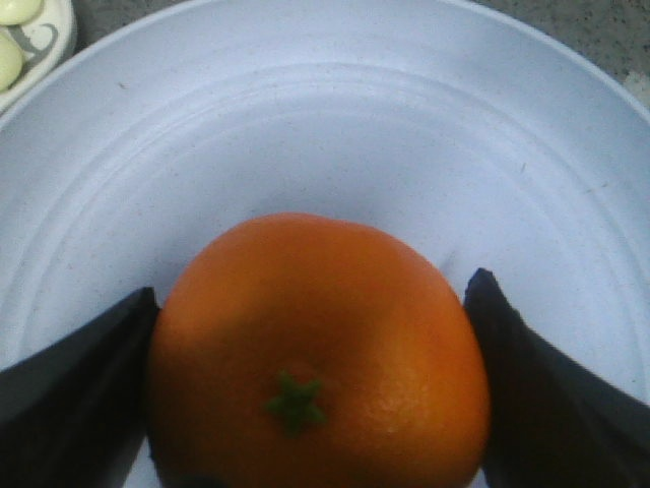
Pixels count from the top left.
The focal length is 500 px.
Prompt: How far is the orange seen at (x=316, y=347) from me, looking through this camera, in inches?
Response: The orange seen at (x=316, y=347) sits about 3.3 in away.

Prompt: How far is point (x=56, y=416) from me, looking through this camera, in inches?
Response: Point (x=56, y=416) sits about 2.8 in away.

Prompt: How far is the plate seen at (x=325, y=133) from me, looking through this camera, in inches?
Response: The plate seen at (x=325, y=133) sits about 6.7 in away.

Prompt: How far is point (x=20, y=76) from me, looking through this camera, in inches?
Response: Point (x=20, y=76) sits about 6.6 in away.

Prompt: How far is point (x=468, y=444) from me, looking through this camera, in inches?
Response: Point (x=468, y=444) sits about 3.5 in away.

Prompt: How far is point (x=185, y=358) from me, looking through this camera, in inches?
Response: Point (x=185, y=358) sits about 3.5 in away.

